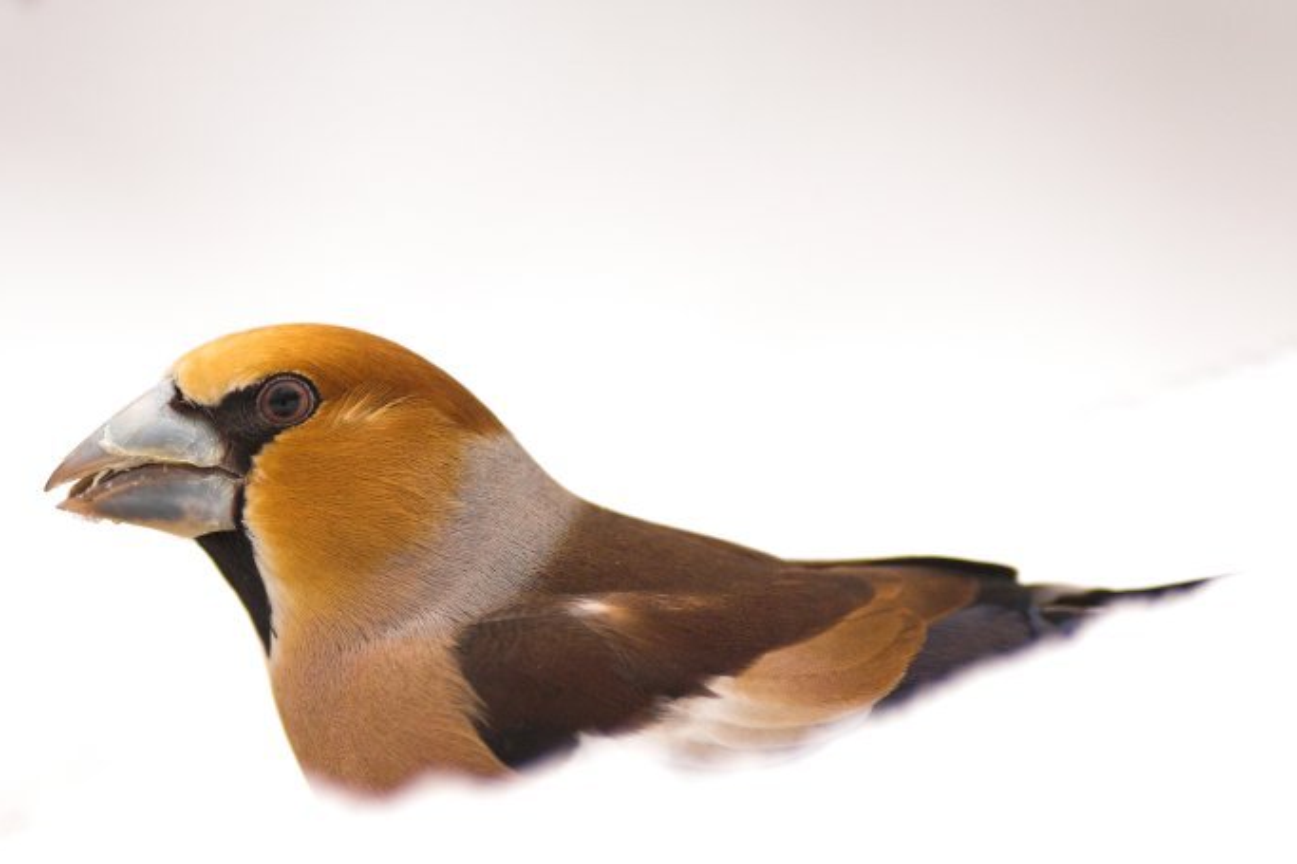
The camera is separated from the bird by 40.4 centimetres.
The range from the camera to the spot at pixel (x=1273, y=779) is 39.3 centimetres.
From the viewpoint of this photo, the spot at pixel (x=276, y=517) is 39.8 centimetres away.
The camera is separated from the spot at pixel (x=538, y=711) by 38.6 centimetres.
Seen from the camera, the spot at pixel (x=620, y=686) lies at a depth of 38.8 centimetres.
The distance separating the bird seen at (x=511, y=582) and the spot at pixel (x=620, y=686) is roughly 2.6 centimetres.
